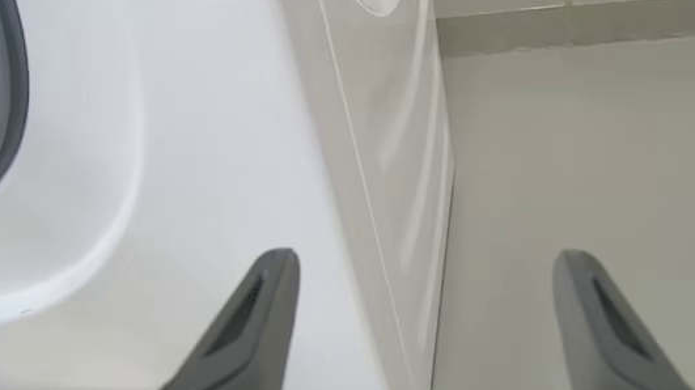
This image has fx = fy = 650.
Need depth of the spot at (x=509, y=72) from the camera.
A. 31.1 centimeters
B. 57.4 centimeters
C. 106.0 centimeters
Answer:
C.
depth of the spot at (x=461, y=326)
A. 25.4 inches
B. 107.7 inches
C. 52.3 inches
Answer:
A.
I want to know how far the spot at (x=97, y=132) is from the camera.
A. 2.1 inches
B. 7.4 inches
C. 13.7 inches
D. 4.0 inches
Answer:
C.
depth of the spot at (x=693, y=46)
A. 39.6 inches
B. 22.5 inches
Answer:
A.
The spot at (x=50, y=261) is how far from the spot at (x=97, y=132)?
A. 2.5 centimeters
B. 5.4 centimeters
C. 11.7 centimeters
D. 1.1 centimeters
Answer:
C.
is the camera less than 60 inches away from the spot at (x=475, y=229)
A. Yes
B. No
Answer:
A.
